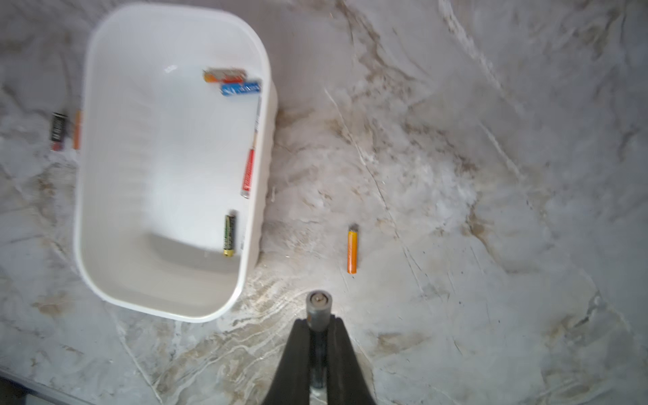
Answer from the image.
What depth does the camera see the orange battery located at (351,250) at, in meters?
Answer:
Somewhere near 0.238 m.
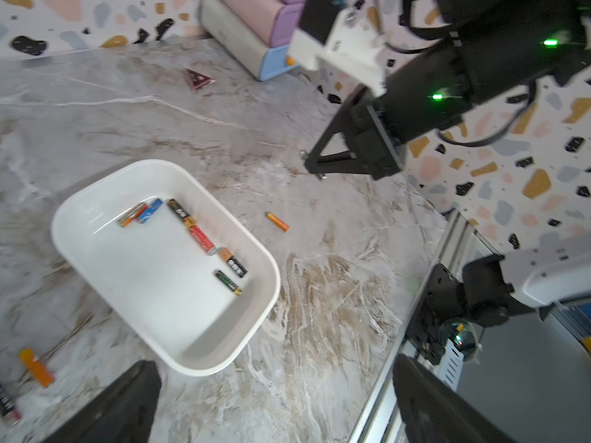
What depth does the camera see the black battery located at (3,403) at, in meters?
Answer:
Somewhere near 0.202 m.
